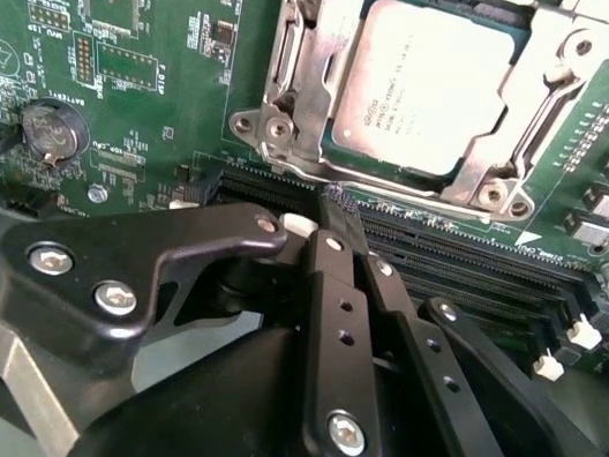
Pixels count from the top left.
- What's the distance to the flat silver-grey square cpu at (x=434, y=88) from the camera position?
- Roughly 0.125 metres.
- Tell me if the spot at pixel (x=444, y=74) is farther away than the spot at pixel (x=123, y=167).
- No
- How far back from the spot at pixel (x=91, y=353) is the spot at pixel (x=73, y=37) along the optical axis?
- 0.074 metres behind.
